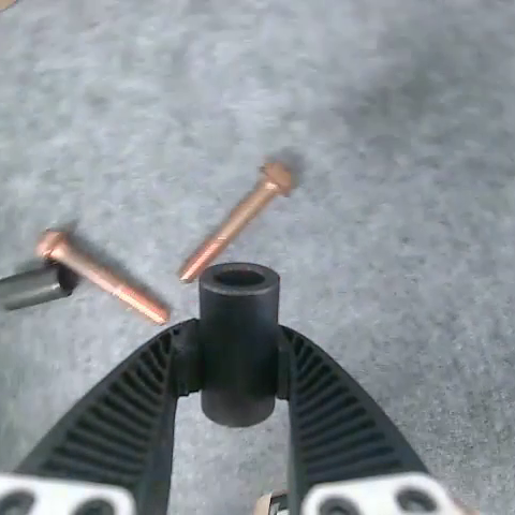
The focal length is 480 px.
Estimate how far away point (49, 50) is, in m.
0.25
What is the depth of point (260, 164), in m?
0.24
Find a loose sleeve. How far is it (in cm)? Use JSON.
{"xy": [33, 288], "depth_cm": 24.2}
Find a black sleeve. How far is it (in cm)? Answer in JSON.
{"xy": [238, 312], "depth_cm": 10.5}
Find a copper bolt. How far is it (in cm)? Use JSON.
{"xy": [236, 219], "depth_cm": 23.8}
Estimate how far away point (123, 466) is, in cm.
7.5
